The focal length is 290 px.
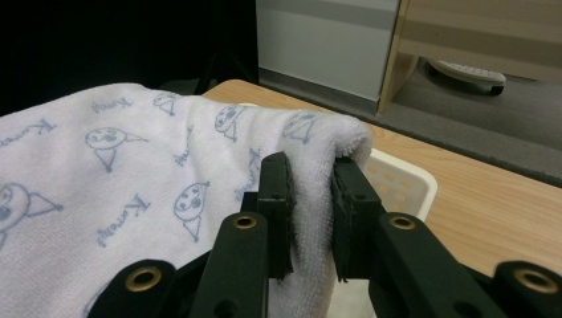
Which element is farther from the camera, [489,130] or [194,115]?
[489,130]

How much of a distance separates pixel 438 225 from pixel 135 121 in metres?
0.283

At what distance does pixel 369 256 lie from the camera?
7.7 centimetres

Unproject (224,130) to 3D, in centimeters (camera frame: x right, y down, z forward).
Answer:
(-2.7, -1.3, 13.8)

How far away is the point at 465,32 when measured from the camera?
104.9cm

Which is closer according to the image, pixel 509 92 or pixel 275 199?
pixel 275 199

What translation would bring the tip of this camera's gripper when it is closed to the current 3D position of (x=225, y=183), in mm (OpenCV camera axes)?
(-31, 3, 3)

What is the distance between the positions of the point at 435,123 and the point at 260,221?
147.8cm

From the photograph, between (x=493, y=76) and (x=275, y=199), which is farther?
(x=493, y=76)

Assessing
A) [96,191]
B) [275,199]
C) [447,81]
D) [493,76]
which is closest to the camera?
[275,199]

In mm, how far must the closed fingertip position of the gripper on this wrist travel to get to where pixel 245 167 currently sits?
23

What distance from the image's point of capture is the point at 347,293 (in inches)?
9.42

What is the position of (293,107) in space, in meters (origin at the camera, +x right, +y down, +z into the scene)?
(0.021, -0.080, 0.454)

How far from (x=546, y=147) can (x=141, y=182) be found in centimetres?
159.1

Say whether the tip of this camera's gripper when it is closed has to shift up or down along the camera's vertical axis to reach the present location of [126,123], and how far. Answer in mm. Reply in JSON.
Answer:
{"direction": "up", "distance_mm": 26}

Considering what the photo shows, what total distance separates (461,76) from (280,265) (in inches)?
69.42

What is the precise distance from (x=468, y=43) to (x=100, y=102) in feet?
4.175

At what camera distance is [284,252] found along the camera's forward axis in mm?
80

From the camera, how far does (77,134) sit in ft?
0.447

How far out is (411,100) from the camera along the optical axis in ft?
4.914

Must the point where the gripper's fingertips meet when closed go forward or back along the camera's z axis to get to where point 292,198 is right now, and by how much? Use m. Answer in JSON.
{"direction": "back", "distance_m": 0.023}

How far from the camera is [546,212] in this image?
0.963 ft

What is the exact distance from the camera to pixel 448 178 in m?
0.333

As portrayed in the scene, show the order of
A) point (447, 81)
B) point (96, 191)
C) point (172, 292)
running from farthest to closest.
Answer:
1. point (447, 81)
2. point (96, 191)
3. point (172, 292)

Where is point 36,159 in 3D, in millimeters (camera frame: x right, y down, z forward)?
(-102, 0, 120)

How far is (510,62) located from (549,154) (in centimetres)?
44.7

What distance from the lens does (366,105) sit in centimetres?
142.7
